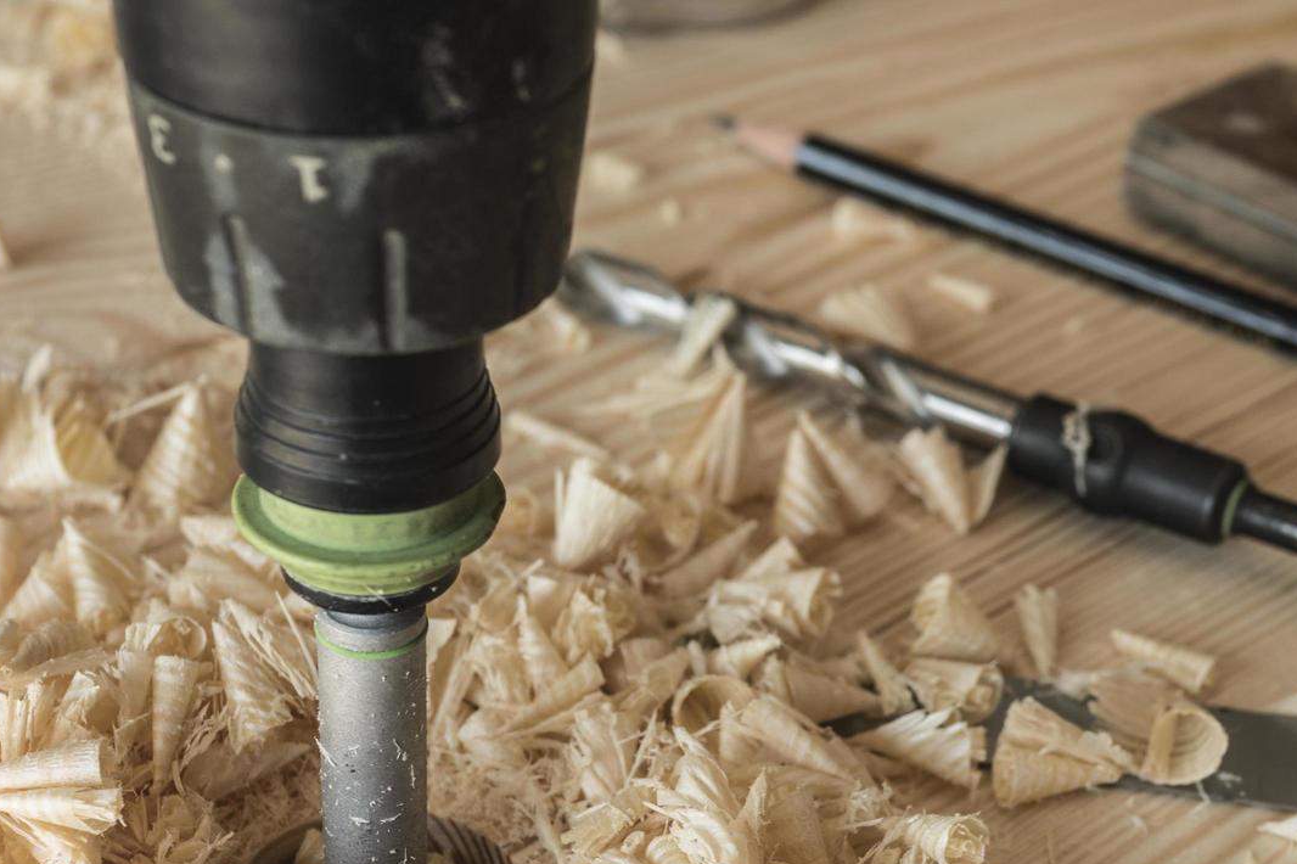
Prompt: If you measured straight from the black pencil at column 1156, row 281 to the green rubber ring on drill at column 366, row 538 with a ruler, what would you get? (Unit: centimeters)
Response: around 20.0 cm

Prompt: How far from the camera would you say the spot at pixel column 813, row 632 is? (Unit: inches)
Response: around 14.8 in

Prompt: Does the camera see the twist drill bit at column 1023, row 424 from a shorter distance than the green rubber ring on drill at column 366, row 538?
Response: no

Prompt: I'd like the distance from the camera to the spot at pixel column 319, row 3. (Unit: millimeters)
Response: around 259 mm

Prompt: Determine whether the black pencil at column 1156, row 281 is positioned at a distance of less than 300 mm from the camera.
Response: no

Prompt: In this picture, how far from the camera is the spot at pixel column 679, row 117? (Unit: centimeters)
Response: around 50.0 cm

